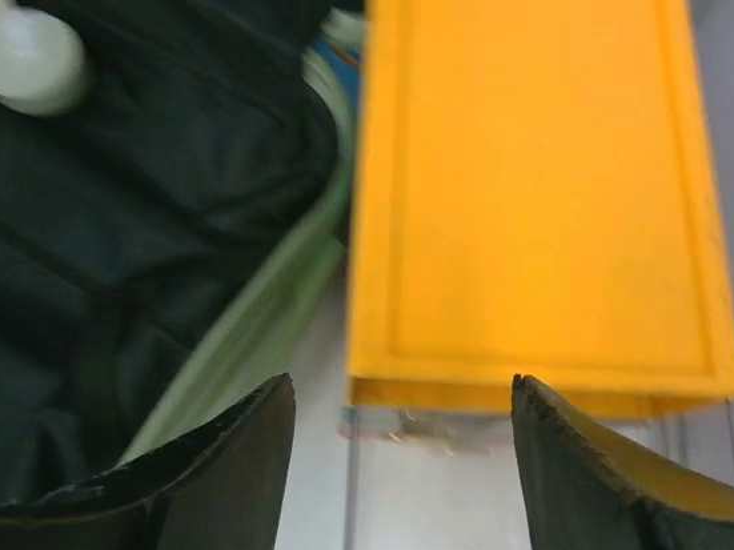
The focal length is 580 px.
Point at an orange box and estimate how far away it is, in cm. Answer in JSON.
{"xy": [538, 187], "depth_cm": 25.2}
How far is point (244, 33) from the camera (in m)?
0.395
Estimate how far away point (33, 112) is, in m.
0.446
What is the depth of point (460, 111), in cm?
25.8
